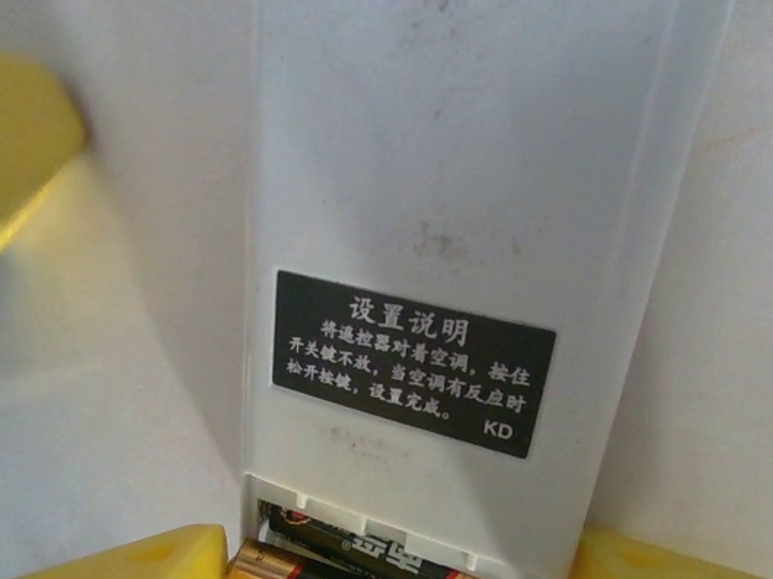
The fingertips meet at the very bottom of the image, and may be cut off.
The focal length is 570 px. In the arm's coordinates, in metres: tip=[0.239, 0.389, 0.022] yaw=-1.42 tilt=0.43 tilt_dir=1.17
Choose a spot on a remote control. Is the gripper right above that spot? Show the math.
Remote control: at (465, 175)
Where the gripper would land: (397, 553)
Gap right in the image: about 0.013 m
Gap up in the image: about 0.059 m
Image right, in the arm's axes = (cos(yaw), sin(yaw)) = (cos(-1.42), sin(-1.42)) = (0.150, -0.989)
Image up, in the arm's axes = (-sin(yaw), cos(yaw)) = (0.989, 0.150)
Move = gap right * image right + gap up * image up = 0.013 * (0.150, -0.989) + 0.059 * (0.989, 0.150) = (0.060, -0.004) m
New position = tip + move = (0.239, 0.389) + (0.060, -0.004) = (0.299, 0.385) m
Length of the move = sqrt(0.060^2 + (-0.004)^2) = 0.060 m
Lined up (within 0.02 m)? 0.060 >= 0.02, so no
